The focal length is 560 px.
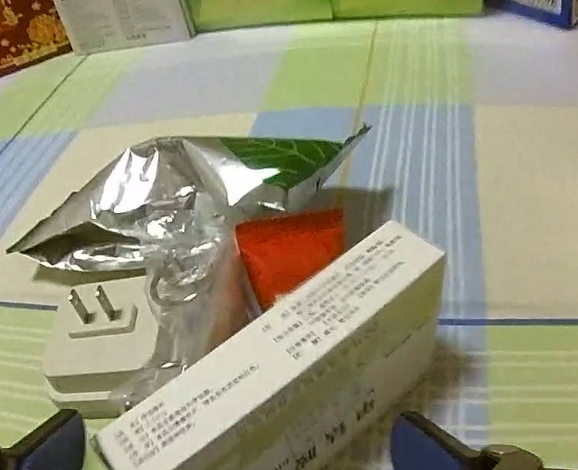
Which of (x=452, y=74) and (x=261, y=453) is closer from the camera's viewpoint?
(x=261, y=453)

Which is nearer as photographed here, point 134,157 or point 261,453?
point 261,453

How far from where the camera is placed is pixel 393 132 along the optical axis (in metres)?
0.349

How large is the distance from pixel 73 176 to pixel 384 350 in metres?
0.279

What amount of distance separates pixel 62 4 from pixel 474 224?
44.5 centimetres

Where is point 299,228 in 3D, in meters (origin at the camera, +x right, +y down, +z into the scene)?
(0.004, -0.003, 0.228)

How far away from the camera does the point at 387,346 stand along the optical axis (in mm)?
184

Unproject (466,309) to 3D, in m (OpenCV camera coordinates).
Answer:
(0.080, 0.032, 0.244)

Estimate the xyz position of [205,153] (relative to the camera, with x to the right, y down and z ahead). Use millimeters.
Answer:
(-38, -38, 260)

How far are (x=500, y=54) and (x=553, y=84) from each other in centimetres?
5.6

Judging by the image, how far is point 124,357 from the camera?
223 millimetres

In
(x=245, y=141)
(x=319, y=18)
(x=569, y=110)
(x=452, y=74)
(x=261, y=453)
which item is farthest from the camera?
(x=319, y=18)

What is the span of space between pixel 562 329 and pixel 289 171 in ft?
0.456

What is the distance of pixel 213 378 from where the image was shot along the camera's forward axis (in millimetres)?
157

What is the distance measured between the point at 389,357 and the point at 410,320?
1.5 cm

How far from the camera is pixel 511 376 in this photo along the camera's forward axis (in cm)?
21.6

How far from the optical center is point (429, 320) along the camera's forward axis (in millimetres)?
196

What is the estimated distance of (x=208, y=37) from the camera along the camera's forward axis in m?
0.507

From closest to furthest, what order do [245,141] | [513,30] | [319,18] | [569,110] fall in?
1. [245,141]
2. [569,110]
3. [513,30]
4. [319,18]

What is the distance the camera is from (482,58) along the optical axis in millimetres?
402

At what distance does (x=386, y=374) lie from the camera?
0.194m

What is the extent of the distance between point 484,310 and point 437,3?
0.316 m
